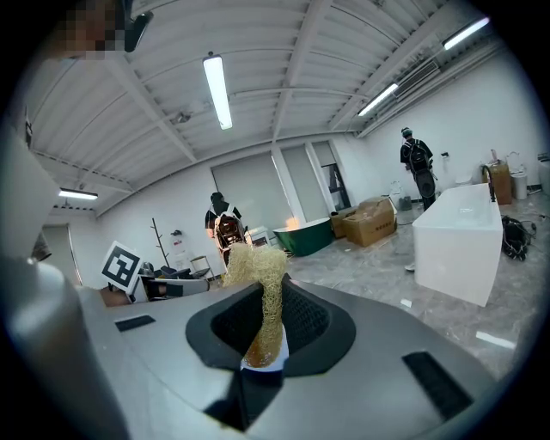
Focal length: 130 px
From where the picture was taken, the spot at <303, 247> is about 8 feet away.
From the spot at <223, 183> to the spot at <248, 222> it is 4 feet.
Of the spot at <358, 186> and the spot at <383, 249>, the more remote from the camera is the spot at <358, 186>.
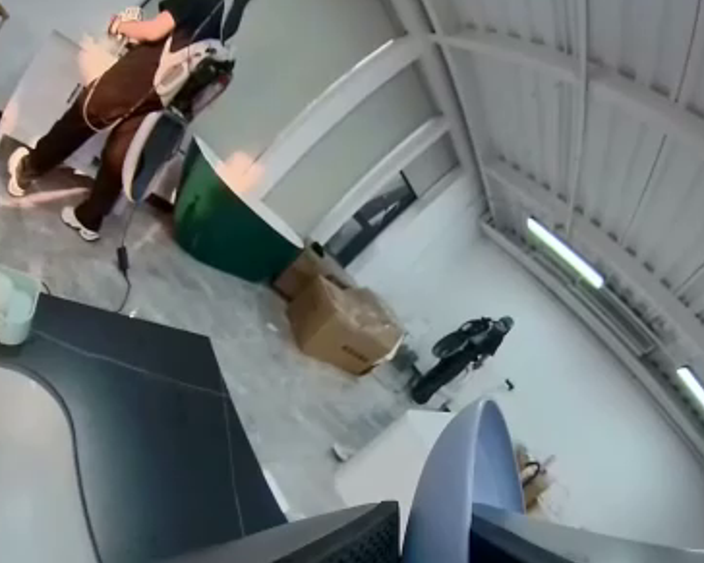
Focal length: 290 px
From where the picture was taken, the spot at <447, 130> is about 11 feet away.
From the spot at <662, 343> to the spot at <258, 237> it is 14 feet.
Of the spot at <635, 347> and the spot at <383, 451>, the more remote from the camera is the spot at <635, 347>.
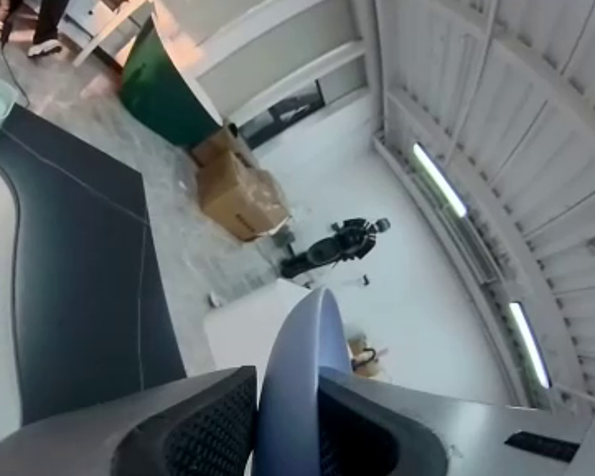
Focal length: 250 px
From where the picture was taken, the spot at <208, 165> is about 8 feet away.
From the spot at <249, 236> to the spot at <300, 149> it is 7 feet.
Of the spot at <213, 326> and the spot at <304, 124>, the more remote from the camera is the spot at <304, 124>.
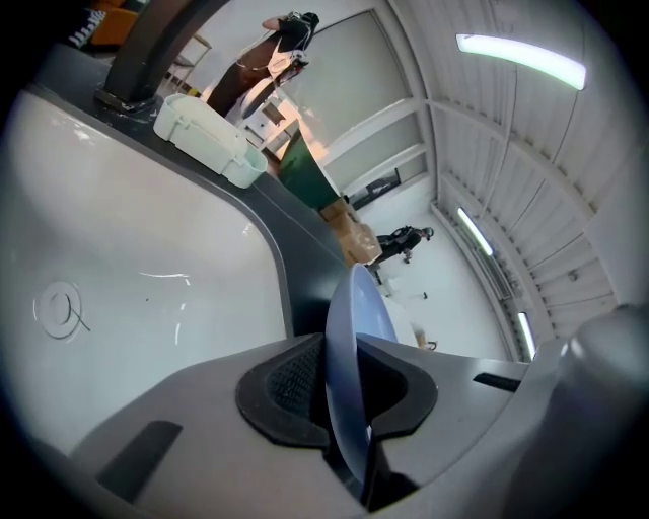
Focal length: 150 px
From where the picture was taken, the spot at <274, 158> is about 7 feet away.
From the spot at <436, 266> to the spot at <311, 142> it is 13 feet.
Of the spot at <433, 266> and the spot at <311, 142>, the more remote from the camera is the spot at <433, 266>.
